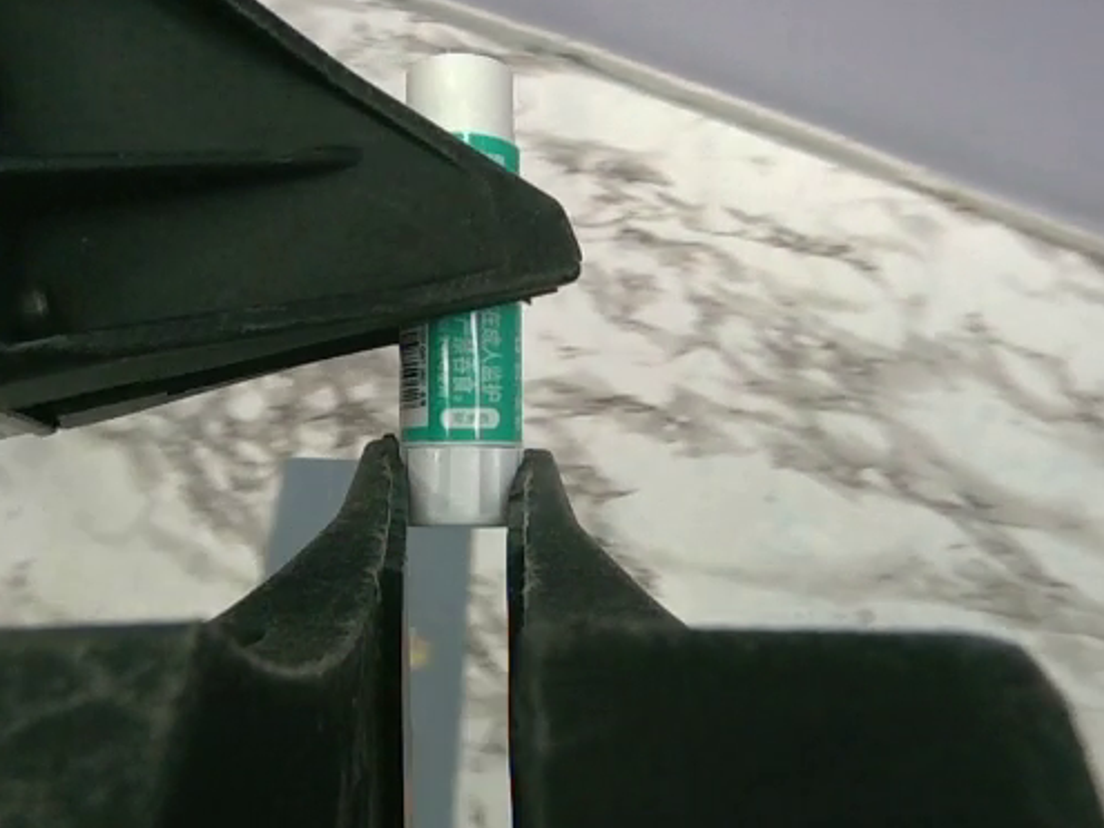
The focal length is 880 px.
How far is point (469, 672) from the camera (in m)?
0.432
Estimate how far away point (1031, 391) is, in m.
0.498
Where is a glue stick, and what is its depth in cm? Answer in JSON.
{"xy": [458, 360], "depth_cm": 13.3}
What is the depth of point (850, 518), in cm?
46.4
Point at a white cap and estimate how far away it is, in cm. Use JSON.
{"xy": [458, 92], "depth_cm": 13.7}
